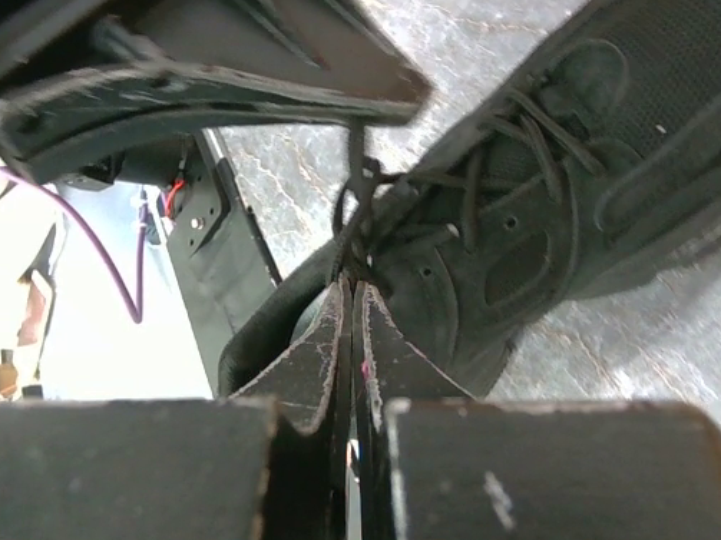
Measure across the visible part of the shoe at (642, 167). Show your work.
Physical span ~ 9.3 cm
Edge pixels: (543, 43), (705, 246)
Span in pixels = sqrt((705 - 543)**2 + (246 - 43)**2) = 260 px
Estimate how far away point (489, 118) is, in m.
0.196
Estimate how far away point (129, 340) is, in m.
0.580
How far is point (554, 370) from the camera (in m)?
0.255
